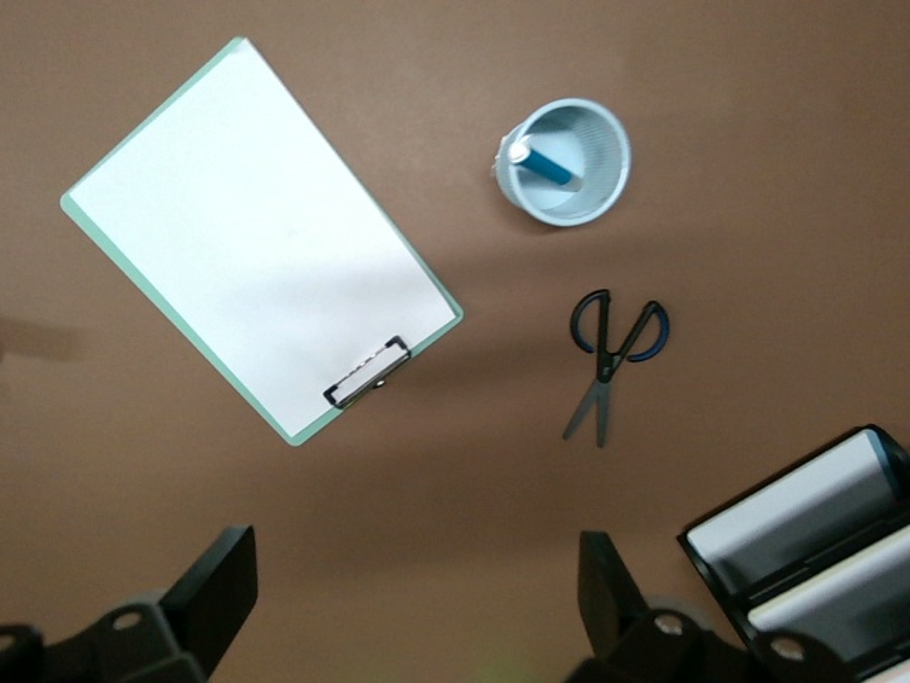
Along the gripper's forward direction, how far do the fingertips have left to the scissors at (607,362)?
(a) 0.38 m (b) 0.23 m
(a) 0.38 m
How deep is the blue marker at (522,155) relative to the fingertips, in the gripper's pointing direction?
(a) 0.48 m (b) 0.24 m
(b) 0.24 m
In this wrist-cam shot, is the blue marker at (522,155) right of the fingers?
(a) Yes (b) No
(a) Yes
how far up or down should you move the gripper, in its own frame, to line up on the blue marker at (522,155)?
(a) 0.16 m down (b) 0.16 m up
(b) 0.16 m up
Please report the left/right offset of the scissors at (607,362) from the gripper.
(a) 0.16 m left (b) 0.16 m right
(b) 0.16 m right
